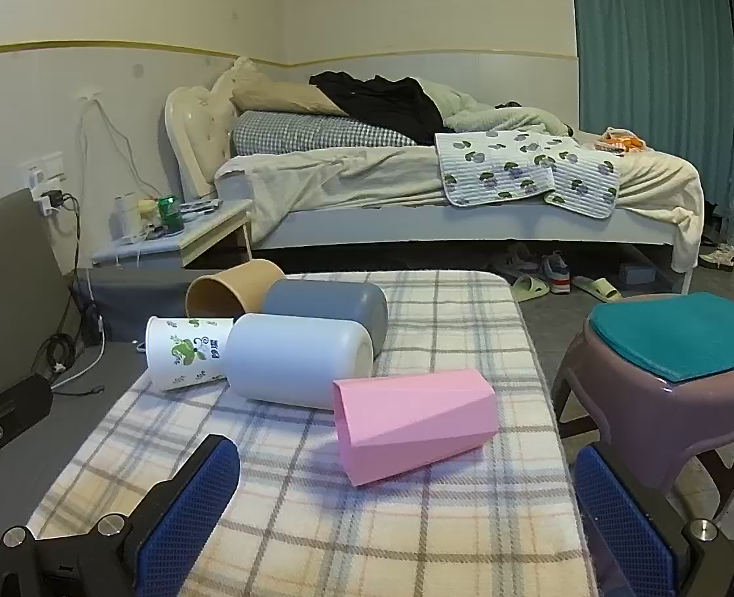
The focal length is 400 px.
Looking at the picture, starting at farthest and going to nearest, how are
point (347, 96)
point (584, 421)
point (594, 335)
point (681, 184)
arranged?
point (347, 96) > point (681, 184) > point (584, 421) > point (594, 335)

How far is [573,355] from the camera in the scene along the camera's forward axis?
19.49 inches

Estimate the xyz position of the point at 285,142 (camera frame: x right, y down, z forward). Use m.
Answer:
(-0.347, -0.644, 1.573)

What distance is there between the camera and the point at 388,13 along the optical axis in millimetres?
2331

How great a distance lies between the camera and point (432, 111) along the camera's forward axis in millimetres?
1600

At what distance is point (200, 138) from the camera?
1.470 meters

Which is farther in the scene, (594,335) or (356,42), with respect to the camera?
(356,42)

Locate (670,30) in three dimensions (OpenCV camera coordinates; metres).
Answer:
(2.227, -2.146, 1.926)

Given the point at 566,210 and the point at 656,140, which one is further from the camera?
the point at 656,140

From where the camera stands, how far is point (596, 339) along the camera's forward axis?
0.441 m

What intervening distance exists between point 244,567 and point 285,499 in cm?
5.6

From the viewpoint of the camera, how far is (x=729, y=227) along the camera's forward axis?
182.1 centimetres

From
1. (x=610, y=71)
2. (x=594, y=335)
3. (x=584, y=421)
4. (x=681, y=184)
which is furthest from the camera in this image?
(x=610, y=71)

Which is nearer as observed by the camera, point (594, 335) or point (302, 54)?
point (594, 335)

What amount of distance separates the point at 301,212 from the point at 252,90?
2.576 ft

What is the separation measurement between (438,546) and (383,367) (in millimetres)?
183

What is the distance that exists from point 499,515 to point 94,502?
0.945 feet

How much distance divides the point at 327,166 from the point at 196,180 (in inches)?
21.26

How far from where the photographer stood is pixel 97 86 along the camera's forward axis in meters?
0.996

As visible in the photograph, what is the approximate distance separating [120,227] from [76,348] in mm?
518

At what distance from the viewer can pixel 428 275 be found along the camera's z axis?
1.738 feet

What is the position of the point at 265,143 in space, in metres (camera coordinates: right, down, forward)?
(-0.440, -0.655, 1.593)

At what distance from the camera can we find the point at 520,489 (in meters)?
0.218
